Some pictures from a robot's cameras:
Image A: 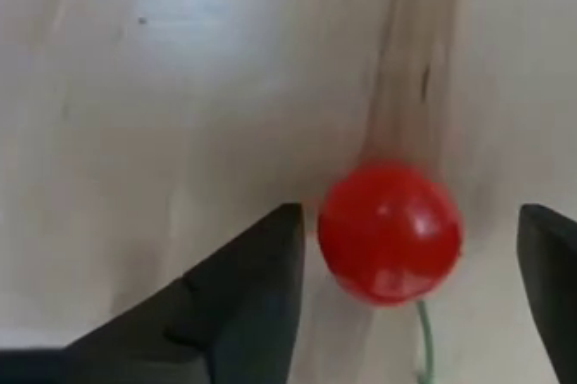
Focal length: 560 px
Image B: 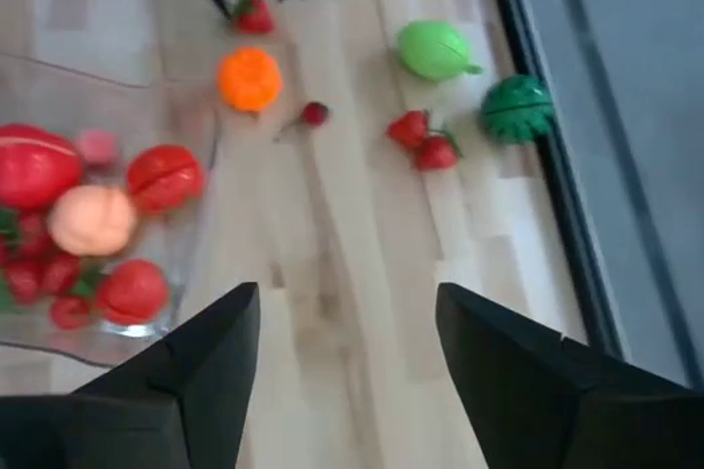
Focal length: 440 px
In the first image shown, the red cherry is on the right.
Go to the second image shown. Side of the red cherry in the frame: left.
